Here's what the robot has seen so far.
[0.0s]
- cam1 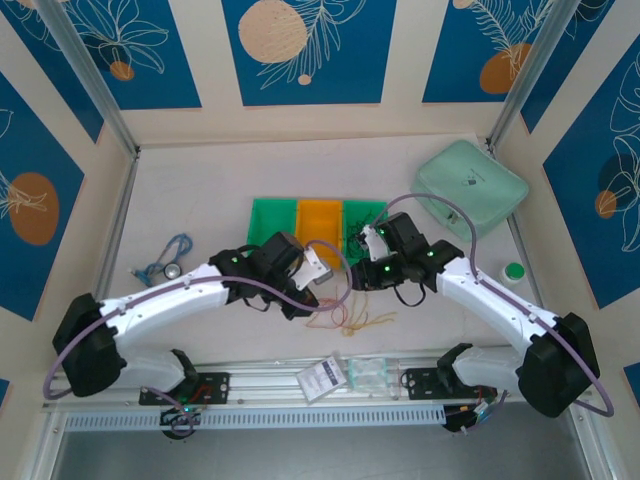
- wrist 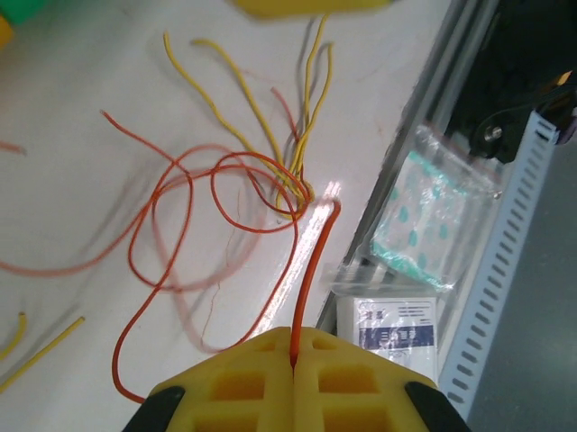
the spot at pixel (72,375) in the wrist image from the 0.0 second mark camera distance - 18.2cm
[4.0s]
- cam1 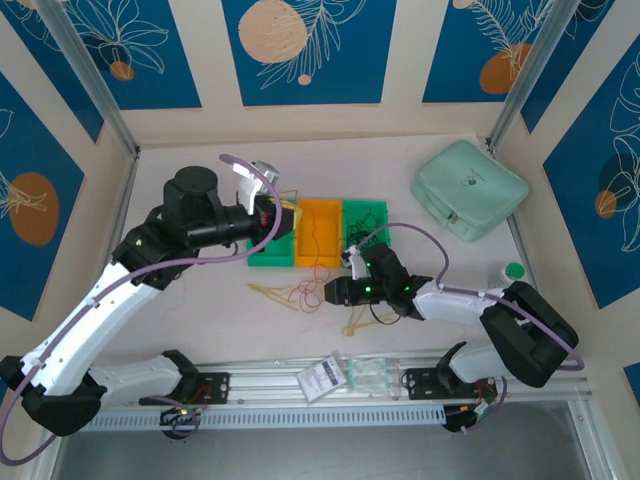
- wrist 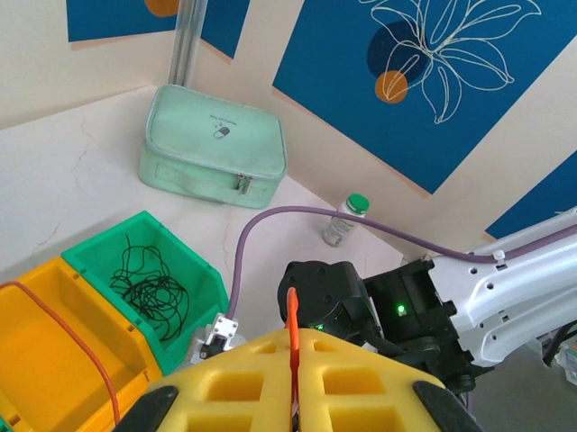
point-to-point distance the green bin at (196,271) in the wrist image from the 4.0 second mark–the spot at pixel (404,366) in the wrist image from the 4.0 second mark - 42.9cm
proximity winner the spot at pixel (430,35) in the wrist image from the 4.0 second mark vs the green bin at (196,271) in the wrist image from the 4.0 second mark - the green bin at (196,271) in the wrist image from the 4.0 second mark
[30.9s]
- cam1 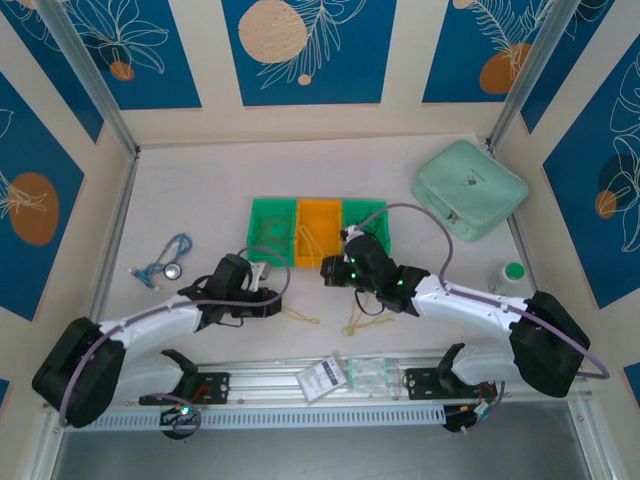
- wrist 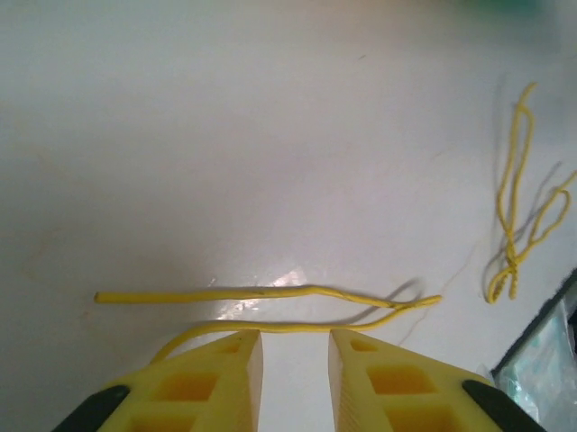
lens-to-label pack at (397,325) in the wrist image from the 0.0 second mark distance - 23.1cm
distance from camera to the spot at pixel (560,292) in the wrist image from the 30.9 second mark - 28.3cm
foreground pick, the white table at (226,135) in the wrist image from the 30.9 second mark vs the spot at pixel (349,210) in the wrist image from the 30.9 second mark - the white table at (226,135) in the wrist image from the 30.9 second mark
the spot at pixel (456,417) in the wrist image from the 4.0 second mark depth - 5.4cm
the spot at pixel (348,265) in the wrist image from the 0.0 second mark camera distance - 24.6cm
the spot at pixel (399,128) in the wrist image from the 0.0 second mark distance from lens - 27.2cm
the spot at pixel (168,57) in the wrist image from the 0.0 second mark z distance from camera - 21.2cm
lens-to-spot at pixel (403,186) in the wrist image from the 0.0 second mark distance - 26.5cm
